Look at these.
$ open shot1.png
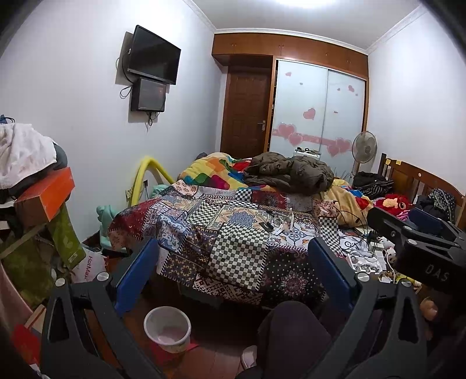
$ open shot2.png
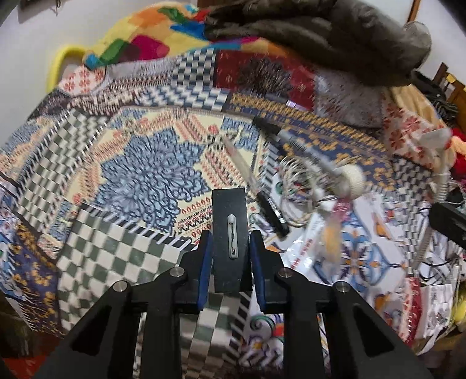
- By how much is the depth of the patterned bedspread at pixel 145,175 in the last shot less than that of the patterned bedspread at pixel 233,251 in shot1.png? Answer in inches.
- 17.3 inches
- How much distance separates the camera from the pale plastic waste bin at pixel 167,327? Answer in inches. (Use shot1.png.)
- Around 23.3 inches
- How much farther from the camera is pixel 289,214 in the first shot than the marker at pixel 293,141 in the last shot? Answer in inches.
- 25.8 inches
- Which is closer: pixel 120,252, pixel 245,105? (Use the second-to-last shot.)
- Pixel 120,252
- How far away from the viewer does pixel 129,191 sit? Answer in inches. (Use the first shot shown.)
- Around 54.8 inches
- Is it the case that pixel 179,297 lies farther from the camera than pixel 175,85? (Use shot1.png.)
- No
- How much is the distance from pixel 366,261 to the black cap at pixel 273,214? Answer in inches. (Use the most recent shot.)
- Around 4.6 inches
